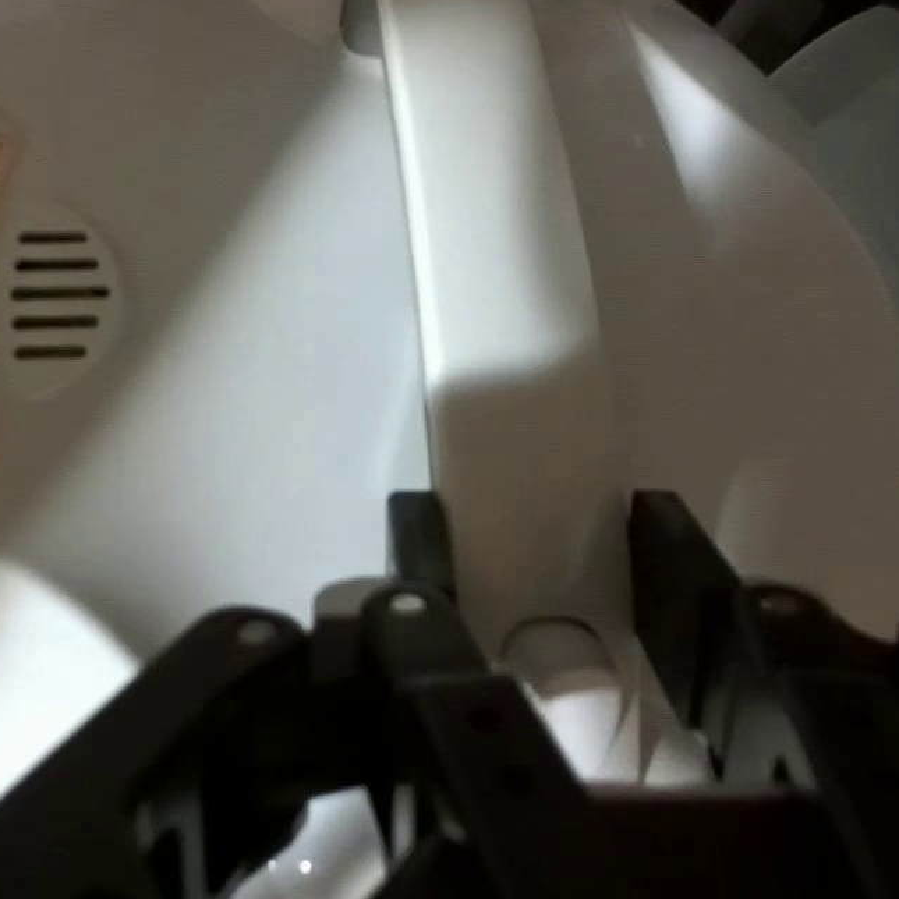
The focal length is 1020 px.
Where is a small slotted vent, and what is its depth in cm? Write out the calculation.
Position in the image: (62, 273)
Edges: (54, 391), (68, 210)
Span in the image = √((68 - 54)² + (391 - 210)²) = 182 px
Actual span ≈ 3.7 cm
Depth = focal length × actual span / span in the image = 1020 × 3.7 / 182 = 20.7 cm
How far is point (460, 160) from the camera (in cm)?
17.1
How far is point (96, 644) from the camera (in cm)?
19.5
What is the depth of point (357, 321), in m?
0.204
